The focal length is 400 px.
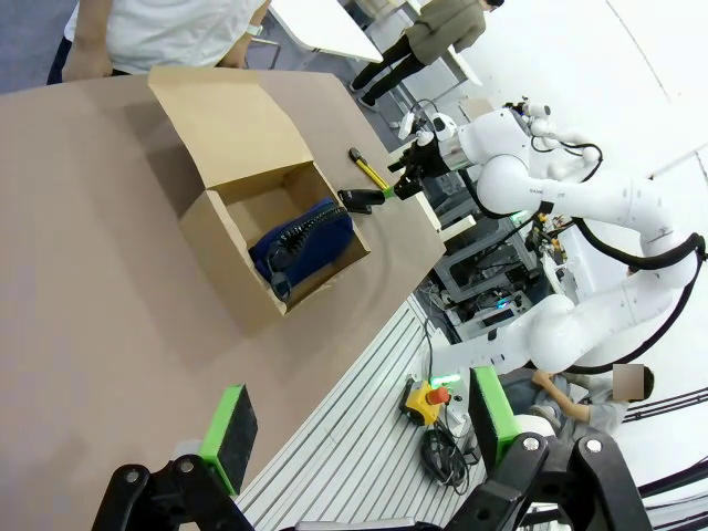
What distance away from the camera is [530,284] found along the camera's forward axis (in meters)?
2.770

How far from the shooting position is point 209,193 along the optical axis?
457 millimetres

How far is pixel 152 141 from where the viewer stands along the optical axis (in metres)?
0.516

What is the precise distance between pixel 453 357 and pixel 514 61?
3562 mm

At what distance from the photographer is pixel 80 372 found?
336mm

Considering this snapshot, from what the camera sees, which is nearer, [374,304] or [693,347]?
[374,304]

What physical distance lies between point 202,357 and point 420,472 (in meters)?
0.634

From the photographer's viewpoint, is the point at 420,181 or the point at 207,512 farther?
the point at 420,181

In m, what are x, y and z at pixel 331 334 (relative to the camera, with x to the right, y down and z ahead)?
(-0.037, 0.101, 0.637)

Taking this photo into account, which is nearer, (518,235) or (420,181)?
(420,181)

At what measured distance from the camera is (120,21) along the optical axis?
48.2 centimetres

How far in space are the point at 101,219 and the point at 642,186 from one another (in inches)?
33.35

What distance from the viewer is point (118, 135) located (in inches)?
18.69

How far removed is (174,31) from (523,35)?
3.810 meters

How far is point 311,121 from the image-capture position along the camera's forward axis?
85.4 cm

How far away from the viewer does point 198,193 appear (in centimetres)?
54.8

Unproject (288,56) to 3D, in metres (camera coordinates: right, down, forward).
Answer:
(-0.440, -1.424, 2.384)

